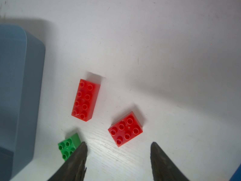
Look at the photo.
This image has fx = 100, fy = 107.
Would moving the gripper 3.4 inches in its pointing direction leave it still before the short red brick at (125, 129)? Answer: no
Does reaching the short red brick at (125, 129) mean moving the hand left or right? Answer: right
